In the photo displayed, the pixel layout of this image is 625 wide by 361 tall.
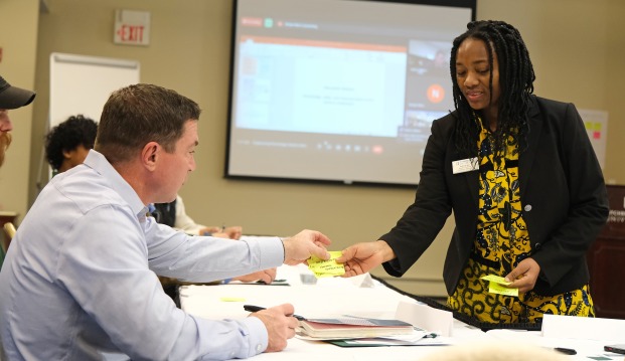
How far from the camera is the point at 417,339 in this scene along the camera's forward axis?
186cm

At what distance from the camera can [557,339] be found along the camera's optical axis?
1.94 m

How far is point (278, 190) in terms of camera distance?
6414 millimetres

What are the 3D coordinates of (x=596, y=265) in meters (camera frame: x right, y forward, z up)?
(2.33, 6.02, -0.70)

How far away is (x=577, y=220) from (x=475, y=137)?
0.40 m

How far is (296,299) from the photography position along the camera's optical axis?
2.62 metres

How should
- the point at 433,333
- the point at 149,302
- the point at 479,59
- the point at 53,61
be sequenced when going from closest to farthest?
the point at 149,302 → the point at 433,333 → the point at 479,59 → the point at 53,61

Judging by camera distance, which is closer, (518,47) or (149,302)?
(149,302)

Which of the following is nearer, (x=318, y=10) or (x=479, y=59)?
(x=479, y=59)

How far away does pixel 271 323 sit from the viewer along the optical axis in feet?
5.60

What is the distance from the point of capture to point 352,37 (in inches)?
253

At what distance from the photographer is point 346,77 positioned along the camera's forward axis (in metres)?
6.41

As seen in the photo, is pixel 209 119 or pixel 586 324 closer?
pixel 586 324

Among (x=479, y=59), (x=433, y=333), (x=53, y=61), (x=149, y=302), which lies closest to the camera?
(x=149, y=302)

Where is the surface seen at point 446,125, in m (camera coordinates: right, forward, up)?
(0.45, 2.45, 0.18)

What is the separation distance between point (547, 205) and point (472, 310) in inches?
16.0

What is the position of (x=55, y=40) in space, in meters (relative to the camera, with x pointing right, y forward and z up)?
(-2.17, 6.19, 1.18)

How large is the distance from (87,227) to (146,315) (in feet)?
0.70

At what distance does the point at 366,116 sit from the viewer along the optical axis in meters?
6.41

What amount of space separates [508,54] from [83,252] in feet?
4.86

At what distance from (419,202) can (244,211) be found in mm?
4040

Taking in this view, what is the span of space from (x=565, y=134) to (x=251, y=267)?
105 centimetres

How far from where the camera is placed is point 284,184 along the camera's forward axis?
6414 mm
